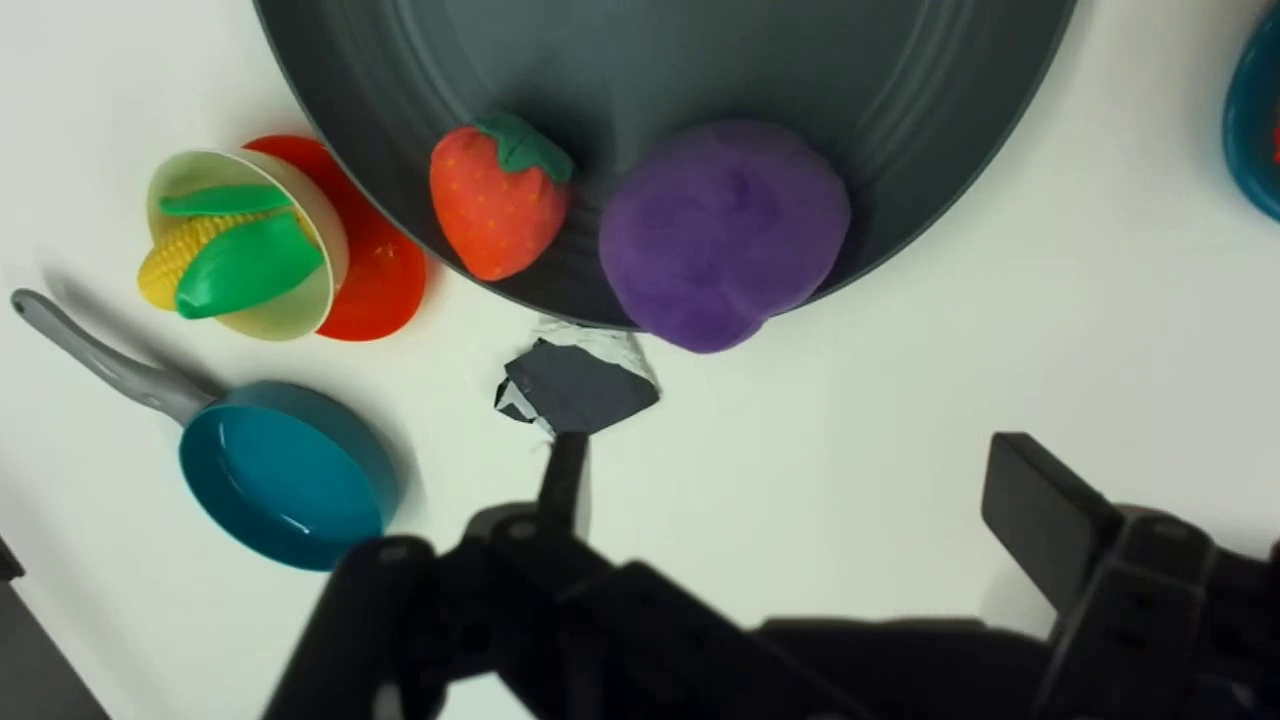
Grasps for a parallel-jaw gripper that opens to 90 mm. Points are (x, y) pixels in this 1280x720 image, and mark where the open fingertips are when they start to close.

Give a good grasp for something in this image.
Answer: [[590, 204], [856, 243]]

